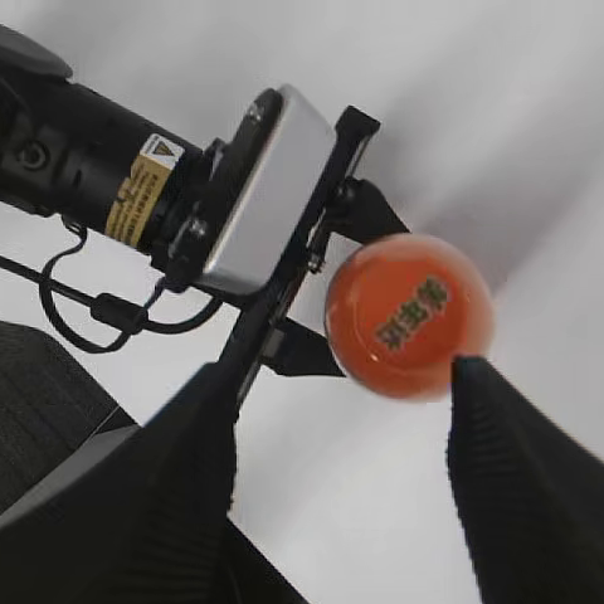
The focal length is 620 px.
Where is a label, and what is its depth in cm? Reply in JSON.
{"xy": [137, 195], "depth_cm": 26.3}
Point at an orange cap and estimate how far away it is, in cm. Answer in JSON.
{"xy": [409, 302], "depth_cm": 16.0}
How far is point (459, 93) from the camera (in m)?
0.40
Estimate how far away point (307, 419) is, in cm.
40.3
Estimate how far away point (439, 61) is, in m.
0.41
